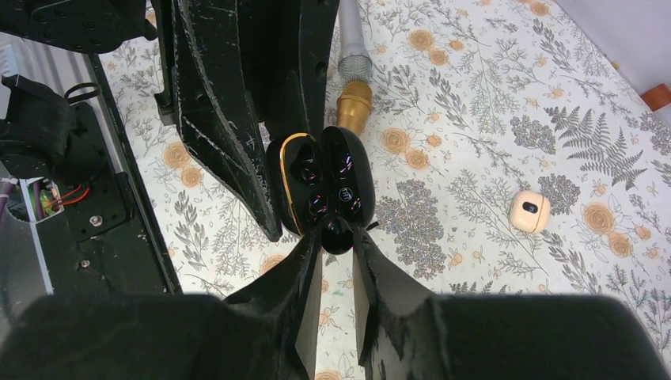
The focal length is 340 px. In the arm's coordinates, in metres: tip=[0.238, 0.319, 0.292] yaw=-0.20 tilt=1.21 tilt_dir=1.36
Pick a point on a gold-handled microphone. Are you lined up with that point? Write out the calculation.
Gold-handled microphone: at (355, 100)
Where the gripper would land if it went straight down: (336, 235)
Gap right in the image ≈ 0.024 m
Gap up in the image ≈ 0.233 m
Image right, in the arm's axes = (cos(yaw), sin(yaw)) = (cos(-0.20), sin(-0.20)) = (0.980, -0.199)
Image up, in the arm's axes = (-sin(yaw), cos(yaw)) = (0.199, 0.980)
Move = gap right × image right + gap up × image up = 0.024 × (0.980, -0.199) + 0.233 × (0.199, 0.980) = (0.070, 0.224) m
Goal = tip + move = (0.238, 0.319) + (0.070, 0.224) = (0.308, 0.543) m
Length of the move = √(0.070² + 0.224²) = 0.235 m
Lined up (within 0.02 m)? 0.235 ≥ 0.02, so no
